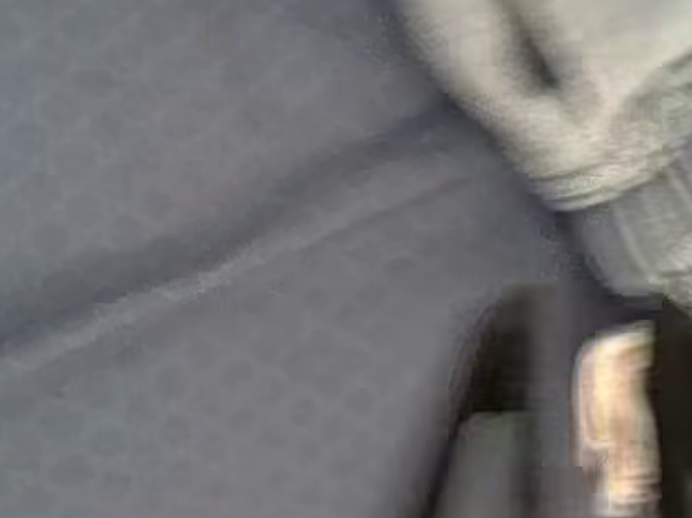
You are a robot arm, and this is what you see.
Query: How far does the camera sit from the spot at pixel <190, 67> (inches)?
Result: roughly 8.0 inches
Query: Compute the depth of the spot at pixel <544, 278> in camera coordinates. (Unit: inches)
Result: roughly 9.2 inches
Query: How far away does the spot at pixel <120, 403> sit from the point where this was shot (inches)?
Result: roughly 8.0 inches
